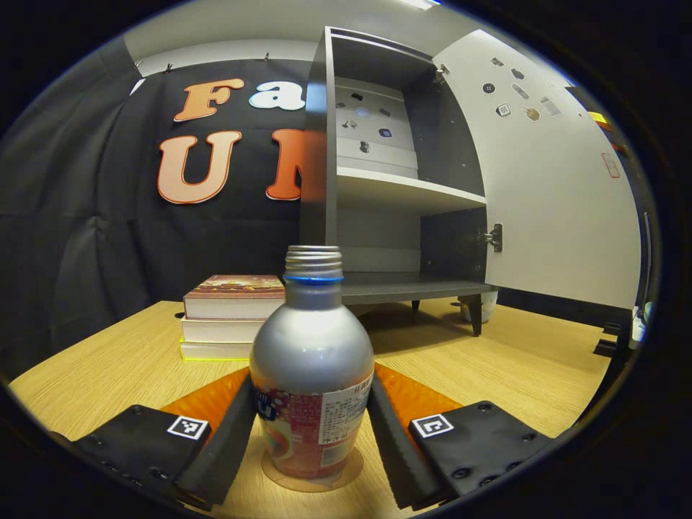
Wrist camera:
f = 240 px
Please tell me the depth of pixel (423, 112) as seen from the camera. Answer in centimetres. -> 57.2 cm
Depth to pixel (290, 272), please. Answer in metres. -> 0.101 m
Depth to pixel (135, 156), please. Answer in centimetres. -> 49.4 cm
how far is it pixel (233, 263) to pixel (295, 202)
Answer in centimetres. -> 29.6 cm
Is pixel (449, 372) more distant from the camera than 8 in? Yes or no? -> Yes
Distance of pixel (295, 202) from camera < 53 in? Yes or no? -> Yes
